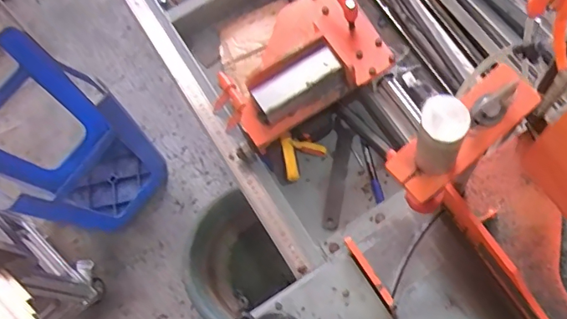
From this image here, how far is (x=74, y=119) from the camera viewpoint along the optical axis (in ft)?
5.35

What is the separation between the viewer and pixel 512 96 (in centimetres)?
42.3

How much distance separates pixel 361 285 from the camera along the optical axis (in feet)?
1.93

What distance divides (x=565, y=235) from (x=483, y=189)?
120mm

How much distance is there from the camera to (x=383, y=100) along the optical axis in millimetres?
805

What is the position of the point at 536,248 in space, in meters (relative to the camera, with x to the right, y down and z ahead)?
(0.322, 0.112, 0.580)

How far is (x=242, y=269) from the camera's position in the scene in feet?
4.39

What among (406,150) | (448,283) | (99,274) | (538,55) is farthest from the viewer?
(99,274)

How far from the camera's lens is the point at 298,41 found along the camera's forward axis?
29.03 inches

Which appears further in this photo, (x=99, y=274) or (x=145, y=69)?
(x=145, y=69)

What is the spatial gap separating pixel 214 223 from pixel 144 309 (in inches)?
11.44

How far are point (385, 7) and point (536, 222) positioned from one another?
1.09m

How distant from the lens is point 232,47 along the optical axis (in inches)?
35.06

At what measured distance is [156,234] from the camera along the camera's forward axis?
1.47 meters

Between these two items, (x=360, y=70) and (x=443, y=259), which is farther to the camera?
(x=360, y=70)

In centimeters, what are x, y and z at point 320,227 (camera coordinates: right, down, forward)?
(6.2, 10.8, 77.7)

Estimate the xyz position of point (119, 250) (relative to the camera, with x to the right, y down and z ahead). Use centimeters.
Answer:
(-43.4, 25.5, 142.3)

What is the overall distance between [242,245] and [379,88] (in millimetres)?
685

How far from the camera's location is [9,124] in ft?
5.23

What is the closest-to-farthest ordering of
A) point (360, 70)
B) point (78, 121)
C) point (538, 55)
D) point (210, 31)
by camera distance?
point (538, 55), point (360, 70), point (210, 31), point (78, 121)

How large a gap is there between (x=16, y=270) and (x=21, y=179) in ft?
1.47

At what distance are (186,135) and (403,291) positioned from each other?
3.383 feet

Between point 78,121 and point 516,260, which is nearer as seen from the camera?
point 516,260
